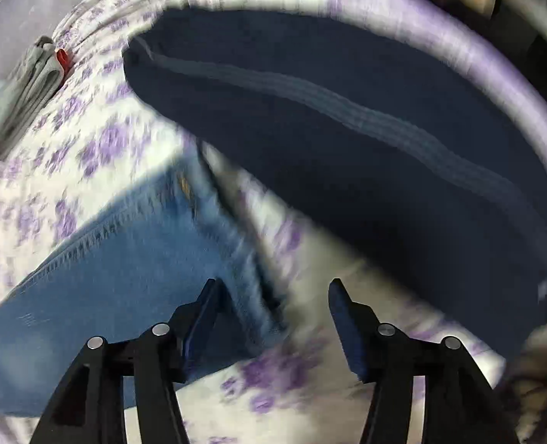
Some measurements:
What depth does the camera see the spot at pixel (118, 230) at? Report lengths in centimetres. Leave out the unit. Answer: 15.3
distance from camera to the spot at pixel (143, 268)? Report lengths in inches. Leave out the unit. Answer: 5.6
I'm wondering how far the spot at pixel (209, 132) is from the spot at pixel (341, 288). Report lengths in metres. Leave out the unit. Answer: 0.143
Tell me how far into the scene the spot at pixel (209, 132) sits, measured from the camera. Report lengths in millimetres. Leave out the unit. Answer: 169
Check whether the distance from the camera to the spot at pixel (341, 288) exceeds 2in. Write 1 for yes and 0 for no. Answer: 1
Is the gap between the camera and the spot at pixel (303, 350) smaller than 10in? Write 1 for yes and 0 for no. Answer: 1
